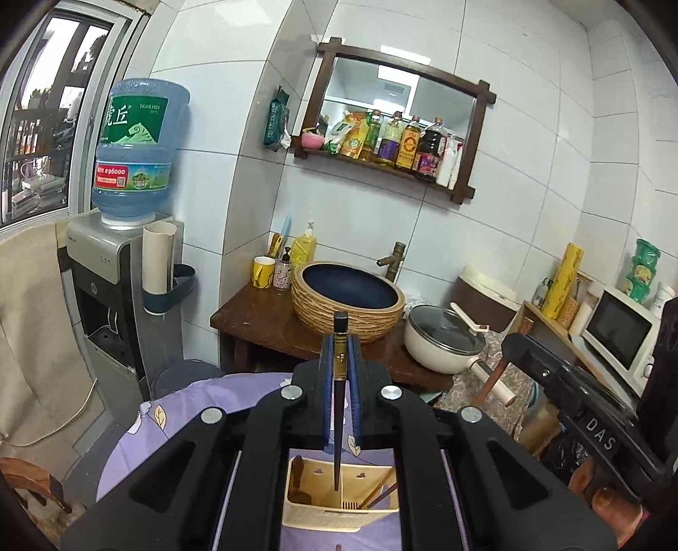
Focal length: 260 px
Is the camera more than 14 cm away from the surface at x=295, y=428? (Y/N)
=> N
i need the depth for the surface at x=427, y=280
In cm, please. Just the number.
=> 111.0
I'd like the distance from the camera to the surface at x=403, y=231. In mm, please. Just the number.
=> 1054
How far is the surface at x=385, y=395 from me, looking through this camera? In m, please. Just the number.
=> 0.076
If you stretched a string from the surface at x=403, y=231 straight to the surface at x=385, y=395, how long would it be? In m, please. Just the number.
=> 1.033
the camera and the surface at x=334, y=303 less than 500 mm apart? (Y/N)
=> N
